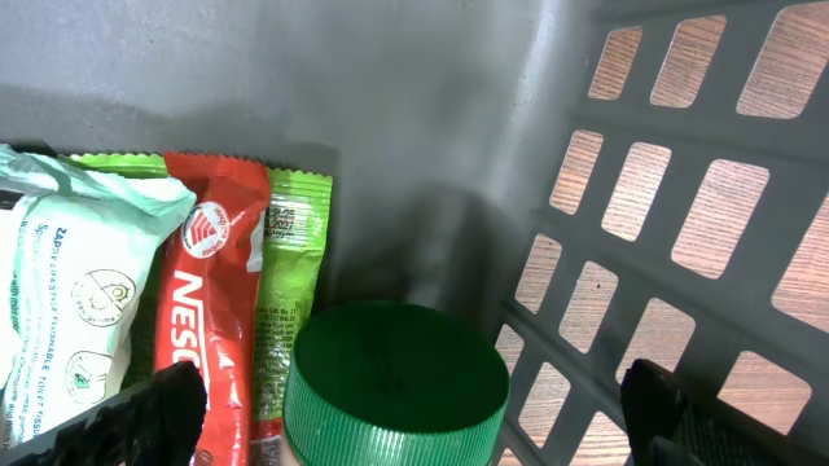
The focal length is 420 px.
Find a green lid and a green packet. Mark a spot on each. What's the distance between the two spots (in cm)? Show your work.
Green lid: pixel (398, 390), depth ≈ 11.4 cm
Green packet: pixel (301, 189), depth ≈ 13.0 cm
Offset across the image ≈ 6.4 cm
Depth offset = 13.0 - 11.4 = 1.6 cm
Distance = √(offset across the image² + depth offset²) = √(6.4² + 1.6²) = 6.6 cm
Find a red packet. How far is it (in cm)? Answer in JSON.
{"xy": [211, 267], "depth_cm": 11.3}
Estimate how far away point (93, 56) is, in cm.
11.0
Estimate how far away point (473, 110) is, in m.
0.140
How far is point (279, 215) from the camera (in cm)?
13.0
